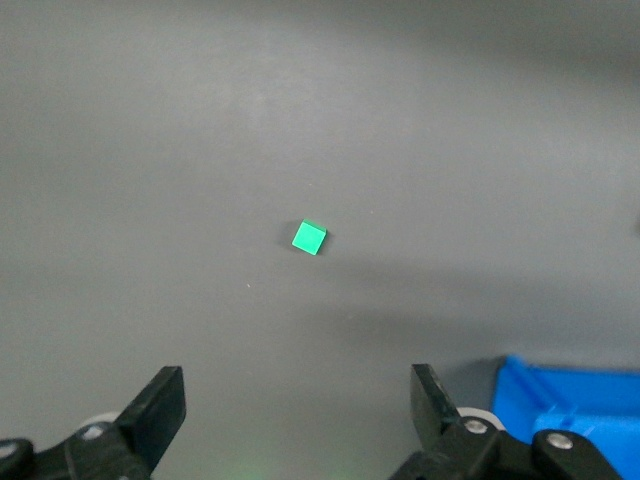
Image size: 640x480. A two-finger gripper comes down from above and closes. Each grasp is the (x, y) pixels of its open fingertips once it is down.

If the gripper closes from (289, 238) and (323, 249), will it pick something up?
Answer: Yes

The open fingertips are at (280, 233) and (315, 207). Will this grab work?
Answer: No

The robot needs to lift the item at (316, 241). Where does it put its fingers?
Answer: [[292, 226], [328, 243]]

